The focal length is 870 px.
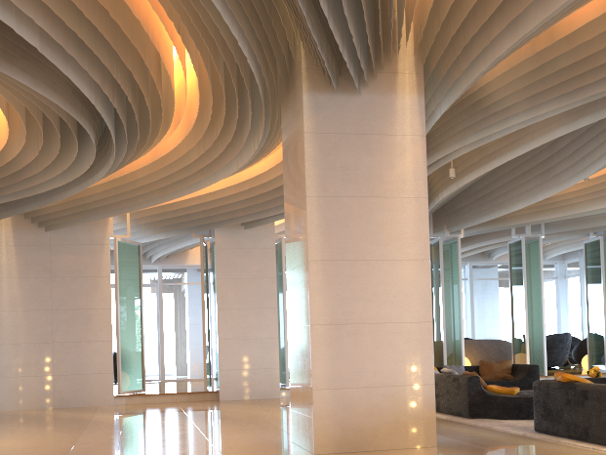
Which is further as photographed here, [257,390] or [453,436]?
[257,390]

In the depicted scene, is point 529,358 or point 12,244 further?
point 529,358

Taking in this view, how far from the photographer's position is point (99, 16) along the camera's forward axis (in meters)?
7.61

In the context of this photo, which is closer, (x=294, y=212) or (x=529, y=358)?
(x=294, y=212)

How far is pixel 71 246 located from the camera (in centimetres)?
1765

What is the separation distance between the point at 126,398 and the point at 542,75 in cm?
1148

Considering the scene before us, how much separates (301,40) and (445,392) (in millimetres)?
5788

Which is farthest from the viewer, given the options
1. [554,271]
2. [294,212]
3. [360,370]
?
[554,271]

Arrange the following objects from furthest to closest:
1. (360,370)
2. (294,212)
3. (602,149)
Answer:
1. (602,149)
2. (294,212)
3. (360,370)

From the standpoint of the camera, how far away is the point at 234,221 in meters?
17.2

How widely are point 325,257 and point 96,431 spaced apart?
507 centimetres

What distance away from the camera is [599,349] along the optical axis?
65.4 ft

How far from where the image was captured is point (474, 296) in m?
27.0

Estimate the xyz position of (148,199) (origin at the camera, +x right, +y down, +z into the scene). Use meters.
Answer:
(-2.56, -0.45, 14.73)

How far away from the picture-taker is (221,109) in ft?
35.6

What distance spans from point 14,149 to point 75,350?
19.7ft

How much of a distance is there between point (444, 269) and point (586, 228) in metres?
3.52

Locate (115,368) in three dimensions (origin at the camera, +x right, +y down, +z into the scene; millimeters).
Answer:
(-4056, 3056, 18763)

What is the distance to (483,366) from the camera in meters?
15.7

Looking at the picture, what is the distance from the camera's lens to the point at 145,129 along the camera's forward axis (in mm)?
11546

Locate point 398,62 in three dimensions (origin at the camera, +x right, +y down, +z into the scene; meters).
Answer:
(0.96, -1.65, 8.88)

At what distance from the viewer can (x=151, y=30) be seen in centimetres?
835

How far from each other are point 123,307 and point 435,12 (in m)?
11.6
